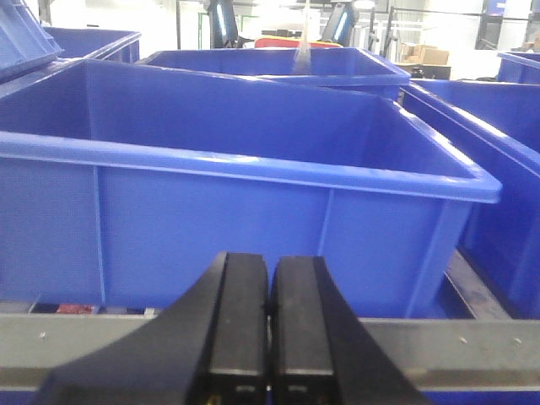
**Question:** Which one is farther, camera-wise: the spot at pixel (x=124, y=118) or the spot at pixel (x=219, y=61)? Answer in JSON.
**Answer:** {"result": "spot at pixel (x=219, y=61)"}

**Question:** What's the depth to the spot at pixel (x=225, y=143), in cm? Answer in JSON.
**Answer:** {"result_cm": 67.6}

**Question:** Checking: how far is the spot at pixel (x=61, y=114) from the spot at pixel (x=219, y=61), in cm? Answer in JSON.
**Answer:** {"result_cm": 47.8}

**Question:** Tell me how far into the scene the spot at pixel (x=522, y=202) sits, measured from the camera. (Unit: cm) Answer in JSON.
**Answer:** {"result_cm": 43.7}

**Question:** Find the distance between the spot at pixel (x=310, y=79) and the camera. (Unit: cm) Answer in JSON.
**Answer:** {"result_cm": 67.9}

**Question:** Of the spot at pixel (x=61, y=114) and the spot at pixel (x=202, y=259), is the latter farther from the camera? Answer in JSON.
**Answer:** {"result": false}

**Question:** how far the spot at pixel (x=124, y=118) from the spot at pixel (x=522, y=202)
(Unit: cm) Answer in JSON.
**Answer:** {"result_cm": 54.8}

